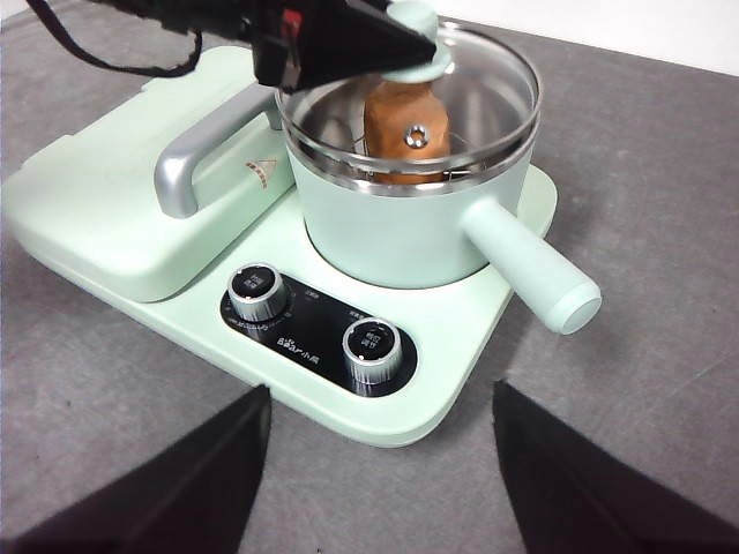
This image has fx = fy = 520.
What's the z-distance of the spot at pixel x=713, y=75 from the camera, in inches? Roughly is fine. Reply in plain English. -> The estimated depth of the spot at pixel x=713, y=75 from the camera is 23 in.
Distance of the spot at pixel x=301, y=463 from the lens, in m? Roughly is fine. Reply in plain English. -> The spot at pixel x=301, y=463 has a depth from the camera of 0.32 m.
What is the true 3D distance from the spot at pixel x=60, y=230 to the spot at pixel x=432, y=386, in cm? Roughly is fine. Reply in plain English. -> The spot at pixel x=60, y=230 and the spot at pixel x=432, y=386 are 26 cm apart.
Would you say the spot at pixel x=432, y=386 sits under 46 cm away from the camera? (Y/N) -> Y
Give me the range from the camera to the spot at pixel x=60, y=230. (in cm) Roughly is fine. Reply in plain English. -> The estimated depth of the spot at pixel x=60, y=230 from the camera is 34 cm.
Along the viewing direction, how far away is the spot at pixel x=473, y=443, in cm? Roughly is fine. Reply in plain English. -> In this image, the depth of the spot at pixel x=473, y=443 is roughly 33 cm.
